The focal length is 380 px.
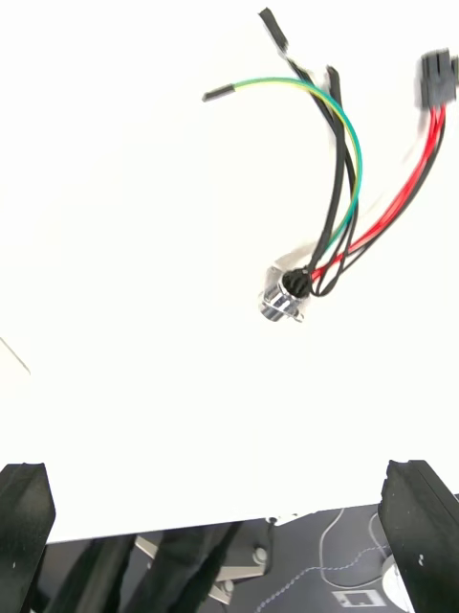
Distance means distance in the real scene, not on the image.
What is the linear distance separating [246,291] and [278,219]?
0.057m

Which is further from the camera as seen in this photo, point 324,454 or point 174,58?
point 324,454

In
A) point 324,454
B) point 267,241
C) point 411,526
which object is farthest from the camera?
point 324,454

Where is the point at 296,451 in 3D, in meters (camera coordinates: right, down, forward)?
(0.062, 0.129, 0.331)

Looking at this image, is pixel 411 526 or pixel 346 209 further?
pixel 346 209

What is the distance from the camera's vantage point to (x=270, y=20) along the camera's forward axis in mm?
197

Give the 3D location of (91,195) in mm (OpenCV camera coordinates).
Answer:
(-94, -76, 261)

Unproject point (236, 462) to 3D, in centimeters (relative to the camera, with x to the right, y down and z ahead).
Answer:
(1.0, 14.7, 35.1)

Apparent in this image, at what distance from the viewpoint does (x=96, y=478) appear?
0.403m

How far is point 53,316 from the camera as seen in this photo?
315 millimetres

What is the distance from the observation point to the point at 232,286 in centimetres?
27.2

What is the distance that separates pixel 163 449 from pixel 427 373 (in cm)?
24.3

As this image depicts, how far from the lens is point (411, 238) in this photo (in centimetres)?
23.2

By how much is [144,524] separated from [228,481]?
0.136 meters

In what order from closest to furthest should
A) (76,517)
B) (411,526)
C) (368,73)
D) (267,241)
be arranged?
(411,526) < (368,73) < (267,241) < (76,517)

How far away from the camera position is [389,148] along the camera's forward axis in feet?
0.697

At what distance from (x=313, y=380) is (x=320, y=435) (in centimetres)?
5.7

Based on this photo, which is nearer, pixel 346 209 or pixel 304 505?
pixel 346 209

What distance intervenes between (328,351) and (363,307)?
0.140 feet

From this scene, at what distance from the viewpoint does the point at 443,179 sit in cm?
21.4

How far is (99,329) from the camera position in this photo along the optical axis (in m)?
0.313

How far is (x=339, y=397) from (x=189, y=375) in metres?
0.123

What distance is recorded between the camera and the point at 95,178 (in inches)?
10.05
